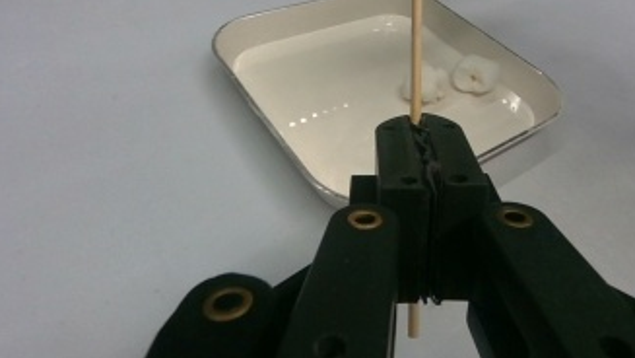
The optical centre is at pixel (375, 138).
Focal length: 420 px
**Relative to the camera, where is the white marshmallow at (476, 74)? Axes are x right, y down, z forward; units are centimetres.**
(5.7, -3.6, 23.6)

